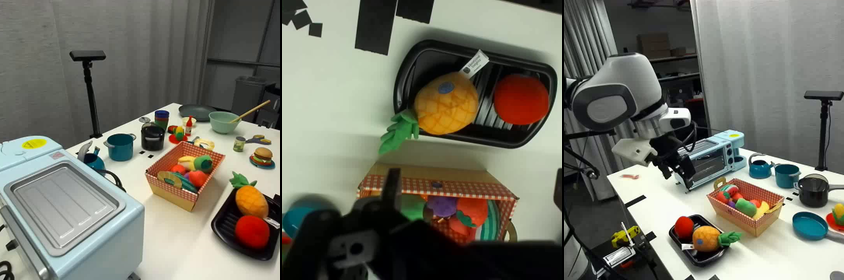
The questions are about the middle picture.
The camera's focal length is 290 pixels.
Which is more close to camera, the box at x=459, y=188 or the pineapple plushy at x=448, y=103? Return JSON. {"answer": "pineapple plushy"}
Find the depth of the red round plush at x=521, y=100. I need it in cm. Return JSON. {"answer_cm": 41.2}
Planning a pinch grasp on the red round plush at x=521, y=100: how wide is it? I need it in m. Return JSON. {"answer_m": 0.080}
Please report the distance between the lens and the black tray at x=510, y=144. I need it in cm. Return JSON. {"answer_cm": 50.1}
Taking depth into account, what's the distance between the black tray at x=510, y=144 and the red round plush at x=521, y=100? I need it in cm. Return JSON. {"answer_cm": 11.0}
